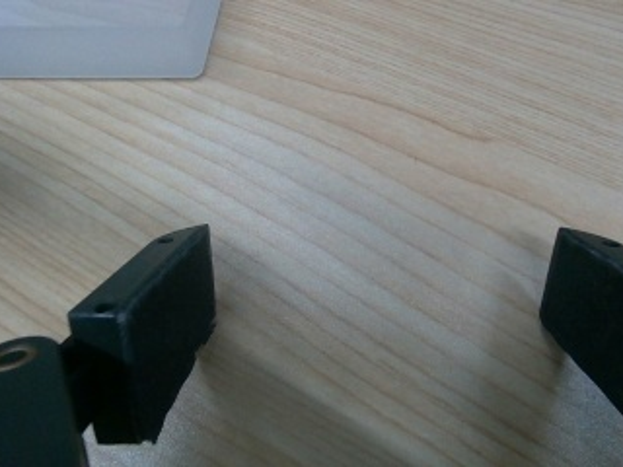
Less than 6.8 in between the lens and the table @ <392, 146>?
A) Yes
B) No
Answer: A
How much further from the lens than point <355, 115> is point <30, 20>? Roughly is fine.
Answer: 1 in
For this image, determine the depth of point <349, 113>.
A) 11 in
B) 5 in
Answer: B
